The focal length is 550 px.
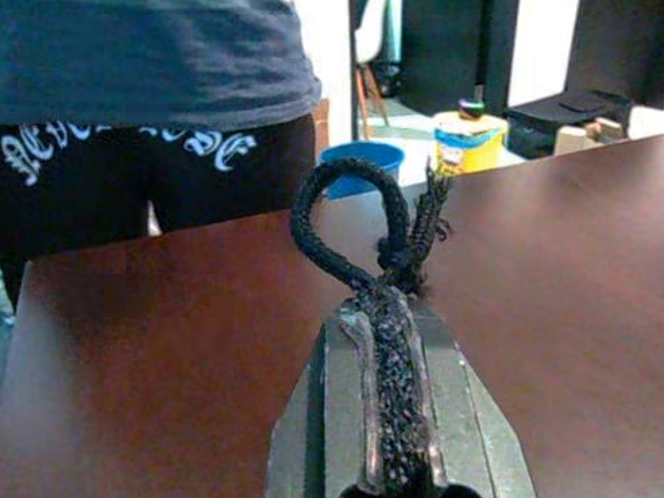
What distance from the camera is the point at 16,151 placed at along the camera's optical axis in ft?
1.751

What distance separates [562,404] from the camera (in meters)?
0.269

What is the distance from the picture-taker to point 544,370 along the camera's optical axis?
0.291 m

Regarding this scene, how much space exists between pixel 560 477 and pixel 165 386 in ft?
0.638

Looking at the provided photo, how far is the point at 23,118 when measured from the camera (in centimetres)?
51.3

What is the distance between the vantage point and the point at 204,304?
357mm

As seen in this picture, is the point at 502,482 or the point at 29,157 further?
the point at 29,157

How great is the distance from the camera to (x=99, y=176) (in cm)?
55.5

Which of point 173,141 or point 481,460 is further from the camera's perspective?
point 173,141

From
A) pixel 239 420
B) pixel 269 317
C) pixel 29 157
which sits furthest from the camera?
pixel 29 157

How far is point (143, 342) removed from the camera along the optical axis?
1.066 ft

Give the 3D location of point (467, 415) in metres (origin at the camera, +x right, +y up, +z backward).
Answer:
(0.019, -0.023, -0.076)

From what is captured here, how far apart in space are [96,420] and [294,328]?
117 millimetres

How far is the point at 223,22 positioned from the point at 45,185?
242 mm

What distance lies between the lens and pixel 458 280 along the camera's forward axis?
372mm

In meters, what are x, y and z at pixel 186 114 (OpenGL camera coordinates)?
(-0.141, 0.131, -0.530)

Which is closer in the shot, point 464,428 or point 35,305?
point 464,428

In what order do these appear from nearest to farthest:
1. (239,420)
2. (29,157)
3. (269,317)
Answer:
(239,420) < (269,317) < (29,157)

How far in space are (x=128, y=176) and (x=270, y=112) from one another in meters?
0.164

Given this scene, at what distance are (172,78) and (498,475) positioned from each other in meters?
0.513

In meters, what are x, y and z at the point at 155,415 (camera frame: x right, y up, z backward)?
(-0.088, -0.082, -0.271)

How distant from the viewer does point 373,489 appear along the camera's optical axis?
0.067m

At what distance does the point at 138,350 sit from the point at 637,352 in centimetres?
27.9
